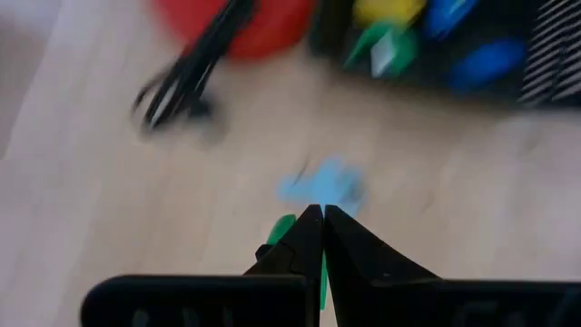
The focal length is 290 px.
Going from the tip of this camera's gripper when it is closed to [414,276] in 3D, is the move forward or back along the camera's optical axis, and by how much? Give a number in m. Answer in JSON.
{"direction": "back", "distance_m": 0.052}

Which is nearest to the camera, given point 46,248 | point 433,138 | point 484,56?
point 484,56

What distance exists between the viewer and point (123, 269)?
218 millimetres

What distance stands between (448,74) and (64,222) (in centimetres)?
30.5

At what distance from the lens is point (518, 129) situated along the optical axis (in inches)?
7.73

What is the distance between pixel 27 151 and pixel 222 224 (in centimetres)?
17.6

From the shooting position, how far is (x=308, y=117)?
21.3 cm

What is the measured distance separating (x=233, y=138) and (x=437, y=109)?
146mm

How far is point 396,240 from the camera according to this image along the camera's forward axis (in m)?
0.20

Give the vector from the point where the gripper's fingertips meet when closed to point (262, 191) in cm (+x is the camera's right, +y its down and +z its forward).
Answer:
(-3.2, -0.1, 10.2)

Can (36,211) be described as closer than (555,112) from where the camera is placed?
No

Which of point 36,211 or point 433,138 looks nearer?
point 433,138

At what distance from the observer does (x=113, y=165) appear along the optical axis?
0.23 metres

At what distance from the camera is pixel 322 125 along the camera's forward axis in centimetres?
21.1

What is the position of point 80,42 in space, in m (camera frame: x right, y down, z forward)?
(-0.177, -0.103, 0.241)

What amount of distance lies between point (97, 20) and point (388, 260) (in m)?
0.29

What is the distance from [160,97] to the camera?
197 mm

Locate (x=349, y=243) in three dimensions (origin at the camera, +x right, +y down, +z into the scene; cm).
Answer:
(1.4, 2.0, 7.4)

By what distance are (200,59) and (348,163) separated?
11.9cm

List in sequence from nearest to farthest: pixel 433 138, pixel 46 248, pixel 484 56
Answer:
pixel 484 56 < pixel 433 138 < pixel 46 248

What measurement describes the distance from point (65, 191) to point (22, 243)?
5.3cm

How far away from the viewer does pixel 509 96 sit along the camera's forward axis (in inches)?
7.72

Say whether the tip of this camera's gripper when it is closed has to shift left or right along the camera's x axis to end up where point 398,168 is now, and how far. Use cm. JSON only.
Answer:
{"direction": "right", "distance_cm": 6.2}

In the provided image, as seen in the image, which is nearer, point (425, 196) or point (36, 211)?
point (425, 196)

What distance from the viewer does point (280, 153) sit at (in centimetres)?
21.3

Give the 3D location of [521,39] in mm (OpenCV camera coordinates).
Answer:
(150, -83, 191)

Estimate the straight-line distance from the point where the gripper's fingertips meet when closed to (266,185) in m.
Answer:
0.11
